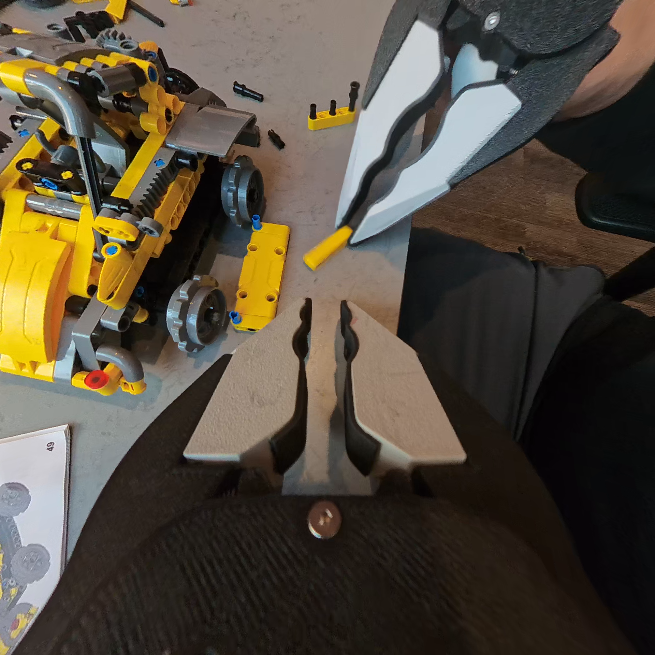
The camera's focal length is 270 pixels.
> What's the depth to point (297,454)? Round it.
0.08 m
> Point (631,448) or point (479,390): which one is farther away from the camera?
point (479,390)
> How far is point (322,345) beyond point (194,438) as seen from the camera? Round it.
0.09 m
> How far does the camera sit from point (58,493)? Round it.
0.13 m
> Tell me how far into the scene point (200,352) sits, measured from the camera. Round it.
0.15 m
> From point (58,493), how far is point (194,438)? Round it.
0.12 m
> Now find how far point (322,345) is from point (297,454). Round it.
0.09 m
